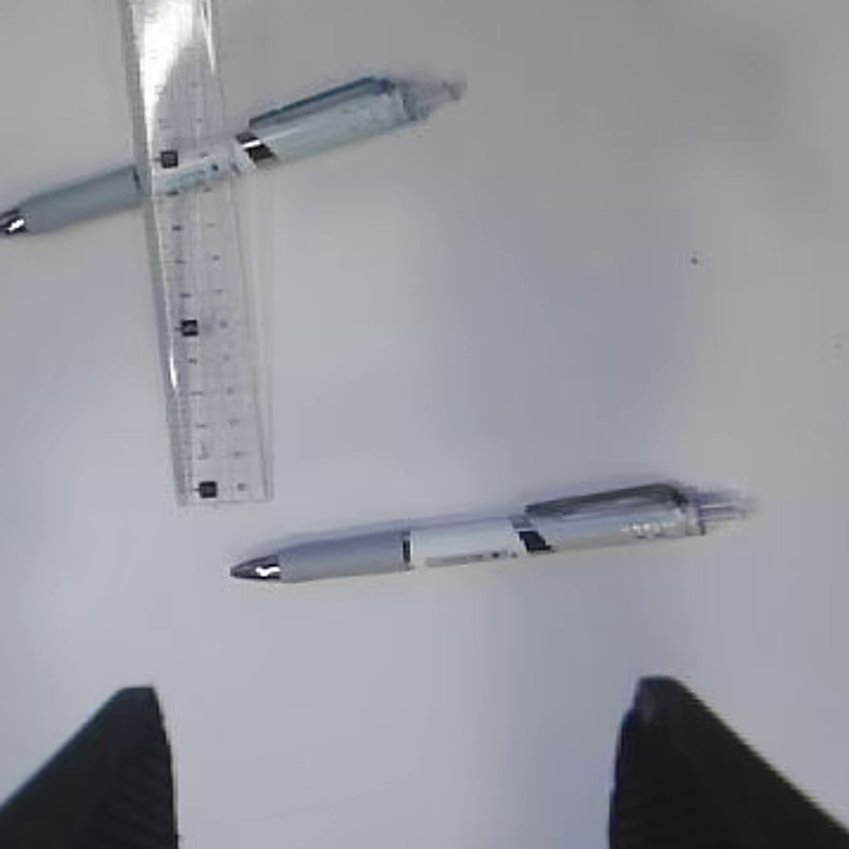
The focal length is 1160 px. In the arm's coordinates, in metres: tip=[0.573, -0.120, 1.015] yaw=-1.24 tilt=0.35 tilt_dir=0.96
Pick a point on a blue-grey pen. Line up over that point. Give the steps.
Blue-grey pen: at (662, 511)
Spot straight below the gripper: (533, 450)
Gap right in the picture ≈ 0.037 m
Gap up in the picture ≈ -0.015 m
Picture right, in the arm's axes = (cos(yaw), sin(yaw)) = (cos(-1.24), sin(-1.24)) = (0.325, -0.946)
Picture up, in the arm's axes = (-sin(yaw), cos(yaw)) = (0.946, 0.325)
Move = gap right * picture right + gap up * picture up = 0.037 * (0.325, -0.946) + (-0.015) * (0.946, 0.325) = (-0.002, -0.040) m
Target = tip + move = (0.573, -0.120) + (-0.002, -0.040) = (0.571, -0.160) m
Length of the move = sqrt((-0.002)^2 + (-0.040)^2) = 0.040 m
Lined up to begin with (within 0.02 m)? 0.040 >= 0.02, so no
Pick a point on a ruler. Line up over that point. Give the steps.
Ruler: at (219, 447)
Spot straight below the gripper: (533, 450)
Gap right in the picture ≈ -0.096 m
Gap up in the picture ≈ -0.001 m
Picture right, in the arm's axes = (cos(yaw), sin(yaw)) = (cos(-1.24), sin(-1.24)) = (0.325, -0.946)
Picture up, in the arm's axes = (-sin(yaw), cos(yaw)) = (0.946, 0.325)
Move = gap right * picture right + gap up * picture up = -0.096 * (0.325, -0.946) + (-0.001) * (0.946, 0.325) = (-0.032, 0.090) m
Target = tip + move = (0.573, -0.120) + (-0.032, 0.090) = (0.541, -0.030) m
Length of the move = sqrt((-0.032)^2 + 0.090^2) = 0.096 m
Lined up to begin with (within 0.02 m)? 0.096 >= 0.02, so no
